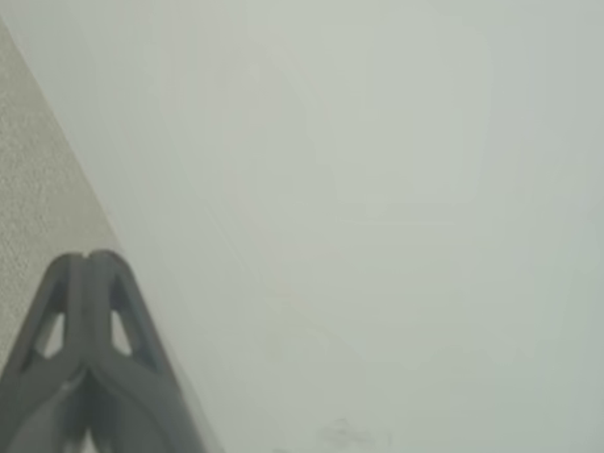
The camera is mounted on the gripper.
<question>depth from camera for point (550, 129)
A. 110.8 centimetres
B. 70.3 centimetres
C. 28.3 centimetres
D. 44.6 centimetres</question>
<answer>B</answer>
<question>For this image, determine the depth of point (565, 426).
A. 96.3 centimetres
B. 144.4 centimetres</question>
<answer>A</answer>
<question>How far into the scene is point (105, 45), counting from the camera?
A. 84.2 centimetres
B. 121.4 centimetres
C. 40.5 centimetres
D. 58.4 centimetres</question>
<answer>D</answer>
